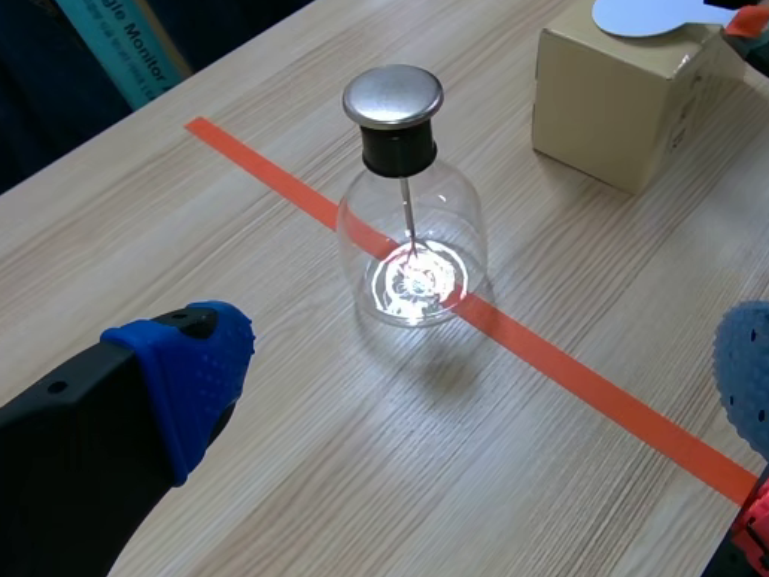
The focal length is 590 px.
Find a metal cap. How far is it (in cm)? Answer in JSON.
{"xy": [389, 97], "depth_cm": 28.2}
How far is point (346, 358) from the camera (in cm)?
38.0
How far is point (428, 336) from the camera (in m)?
0.38
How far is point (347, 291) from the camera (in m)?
0.41
